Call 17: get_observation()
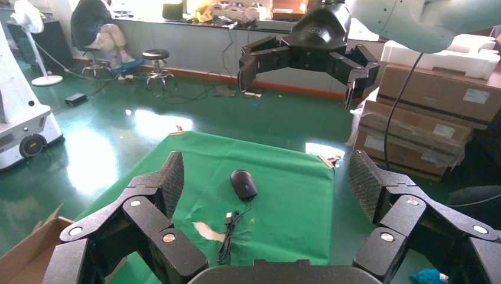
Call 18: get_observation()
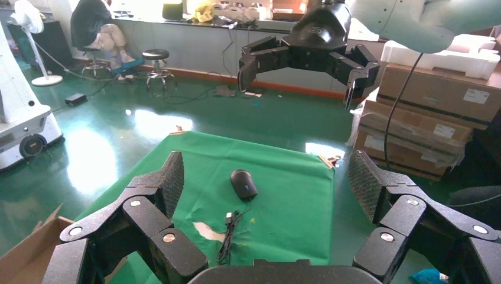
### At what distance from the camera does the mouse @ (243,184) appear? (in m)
0.71

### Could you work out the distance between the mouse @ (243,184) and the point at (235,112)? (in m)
2.44

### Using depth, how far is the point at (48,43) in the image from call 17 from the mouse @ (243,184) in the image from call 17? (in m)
4.55

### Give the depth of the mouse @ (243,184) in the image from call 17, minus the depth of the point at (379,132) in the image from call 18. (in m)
-1.29

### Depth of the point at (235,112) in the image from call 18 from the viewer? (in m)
3.10

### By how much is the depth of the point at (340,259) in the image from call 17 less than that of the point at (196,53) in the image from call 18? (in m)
2.33

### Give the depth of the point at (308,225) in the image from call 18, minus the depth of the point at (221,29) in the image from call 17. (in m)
-2.82

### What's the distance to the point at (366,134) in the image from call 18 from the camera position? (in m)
2.05

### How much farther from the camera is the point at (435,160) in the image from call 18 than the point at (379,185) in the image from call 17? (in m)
1.76

